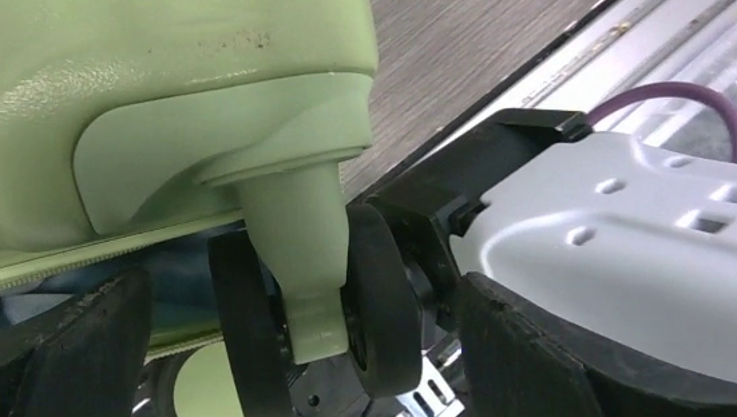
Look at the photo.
**What's the spatial distance between pixel <245, 40> and pixel <514, 284>?
Options: 137 mm | 91 mm**
91 mm

**In this image, which is closer: pixel <167, 147> or pixel <537, 67>?
Options: pixel <167, 147> | pixel <537, 67>**
pixel <167, 147>

**Between pixel <110, 107> and pixel <537, 67>, how far is it?
Options: 78 mm | 313 mm | 156 mm**
313 mm

**Depth of pixel <110, 107> from the viewer?
Options: 161 mm | 238 mm | 108 mm**
108 mm

**Pixel <245, 40> — depth?
Options: 211 mm | 114 mm | 33 mm | 62 mm**
114 mm

**Need the farther of pixel <704, 243> and pixel <455, 86> from the camera.
Options: pixel <704, 243> | pixel <455, 86>**
pixel <455, 86>

